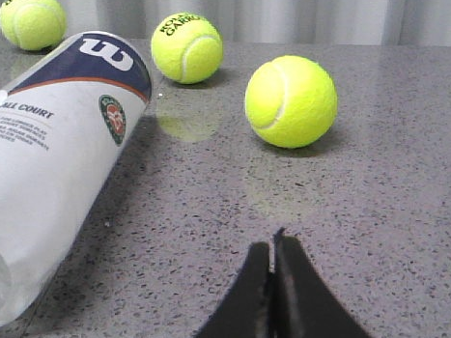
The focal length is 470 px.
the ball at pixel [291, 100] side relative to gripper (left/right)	right
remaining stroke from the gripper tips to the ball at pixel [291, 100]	0.210 m
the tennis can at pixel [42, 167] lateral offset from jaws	0.098 m left
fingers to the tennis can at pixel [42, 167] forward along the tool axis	0.088 m
